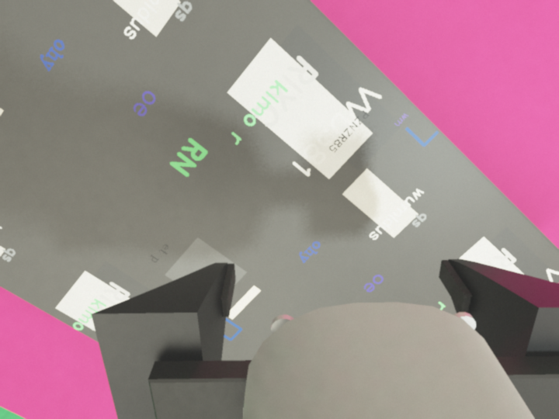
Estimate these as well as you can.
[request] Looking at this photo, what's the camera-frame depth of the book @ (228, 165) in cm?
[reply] 15.5 cm
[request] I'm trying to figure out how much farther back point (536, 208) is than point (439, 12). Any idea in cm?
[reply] 3.5 cm
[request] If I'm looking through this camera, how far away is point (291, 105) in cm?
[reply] 14.7 cm
